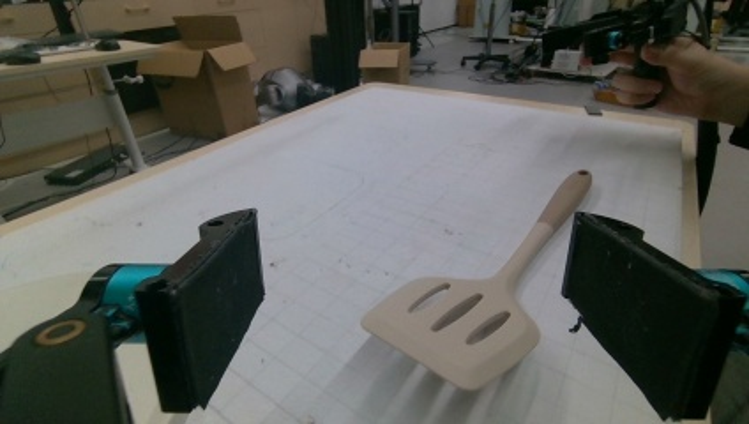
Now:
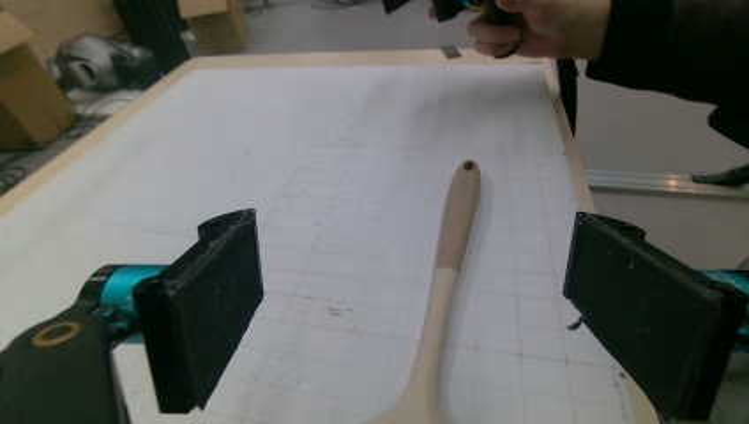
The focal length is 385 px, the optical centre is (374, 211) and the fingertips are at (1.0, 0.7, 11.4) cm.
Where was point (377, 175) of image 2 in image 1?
[502, 169]
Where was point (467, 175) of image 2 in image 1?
[579, 177]
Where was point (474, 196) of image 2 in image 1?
[581, 192]
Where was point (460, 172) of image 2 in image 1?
[574, 174]
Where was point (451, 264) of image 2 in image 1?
[549, 223]
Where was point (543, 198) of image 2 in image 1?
[646, 210]
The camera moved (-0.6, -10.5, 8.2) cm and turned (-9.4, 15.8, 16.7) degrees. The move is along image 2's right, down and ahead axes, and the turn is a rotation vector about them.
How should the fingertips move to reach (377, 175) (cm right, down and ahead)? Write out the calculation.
In image 1: (502, 169)
Lens distortion: small
Corrected for the turn = (502, 169) rotated by (9.4, -15.8, -16.7) degrees = (369, 87)
Disparity in y = 87 − 175 = -88 px
Pixels from centre = 87 − 211 = -124 px
Depth = (focal length × move down − pixels from centre × move ahead) / disparity = (385 × (-10.5) − (-124) × 8.2) / (-88) = (-4042.5 − (-1016.8)) / (-88) = -3025.7 / (-88) = 34.4 cm
Right of the camera = (x − centre x) × depth / focal length = (377 − 374) × 34.4 / 385 = 0.3 cm
Down from the camera = (y − centre y) × depth / focal length = (175 − 211) × 34.4 / 385 = -3.2 cm
From the fingertips = (right, down, depth) − fingertips = (0.3, -3.2, 34.4) − (1.0, 0.7, 11.4) = (-0.7, -3.9, 23.0) cm
Would closing now pinch that exact spot? no
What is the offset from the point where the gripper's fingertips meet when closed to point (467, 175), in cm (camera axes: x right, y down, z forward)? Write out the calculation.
In image 1: (579, 177)
Lens distortion: small
Corrected for the turn = (579, 177) rotated by (9.4, -15.8, -16.7) degrees = (438, 79)
Disparity in y = 79 − 175 = -96 px
Pixels from centre = 79 − 211 = -132 px
Depth = (focal length × move down − pixels from centre × move ahead) / disparity = (385 × (-10.5) − (-132) × 8.2) / (-96) = (-4042.5 − (-1082.4)) / (-96) = -2960.1 / (-96) = 30.8 cm
Right of the camera = (x − centre x) × depth / focal length = (467 − 374) × 30.8 / 385 = 7.4 cm
Down from the camera = (y − centre y) × depth / focal length = (175 − 211) × 30.8 / 385 = -2.9 cm
From the fingertips = (right, down, depth) − fingertips = (7.4, -2.9, 30.8) − (1.0, 0.7, 11.4) = (6.4, -3.6, 19.4) cm
Would closing now pinch that exact spot? no
